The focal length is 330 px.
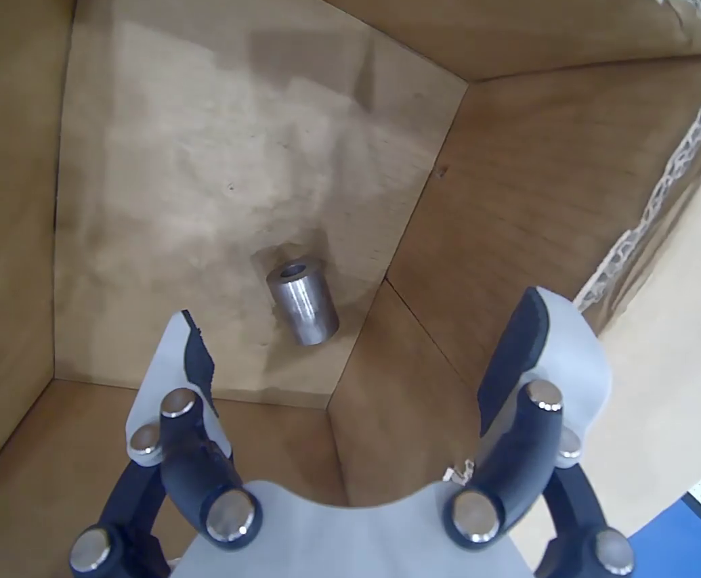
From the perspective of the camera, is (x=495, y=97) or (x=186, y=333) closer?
(x=186, y=333)

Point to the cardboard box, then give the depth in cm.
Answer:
(553,159), 13.8 cm

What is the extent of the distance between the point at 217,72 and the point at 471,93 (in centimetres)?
15.3

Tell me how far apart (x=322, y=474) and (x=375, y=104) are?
26.2 centimetres

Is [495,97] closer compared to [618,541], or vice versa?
[618,541]

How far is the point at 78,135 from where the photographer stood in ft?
0.571

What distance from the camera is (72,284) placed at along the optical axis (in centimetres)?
21.0

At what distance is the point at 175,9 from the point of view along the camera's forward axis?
15.6 centimetres

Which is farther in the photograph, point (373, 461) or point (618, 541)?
point (373, 461)

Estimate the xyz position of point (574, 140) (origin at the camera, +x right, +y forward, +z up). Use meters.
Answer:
(0.096, 0.130, 0.063)

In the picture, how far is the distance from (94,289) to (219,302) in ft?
0.250

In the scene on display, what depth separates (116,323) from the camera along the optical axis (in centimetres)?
22.9

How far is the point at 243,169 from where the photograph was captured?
0.200 m

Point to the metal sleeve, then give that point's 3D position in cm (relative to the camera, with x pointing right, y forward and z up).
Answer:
(303, 306), at (-3.2, 21.6, -1.3)

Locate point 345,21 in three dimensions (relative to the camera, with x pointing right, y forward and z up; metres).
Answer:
(-0.004, 0.172, 0.148)

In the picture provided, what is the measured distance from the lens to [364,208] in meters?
0.228

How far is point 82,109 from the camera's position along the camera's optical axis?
0.169m

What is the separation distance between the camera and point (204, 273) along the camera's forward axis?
22.5 centimetres

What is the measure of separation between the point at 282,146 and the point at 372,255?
9.8 cm
